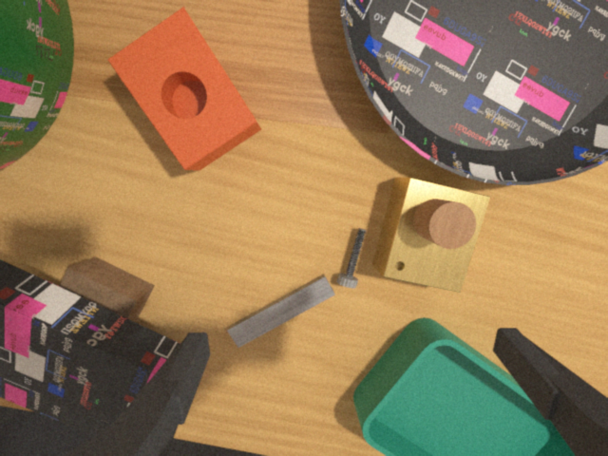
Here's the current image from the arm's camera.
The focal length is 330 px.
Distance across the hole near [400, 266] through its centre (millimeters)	6 millimeters
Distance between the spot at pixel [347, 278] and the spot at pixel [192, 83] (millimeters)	159 millimeters
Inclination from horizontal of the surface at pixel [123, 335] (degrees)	66°
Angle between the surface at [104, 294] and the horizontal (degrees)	0°
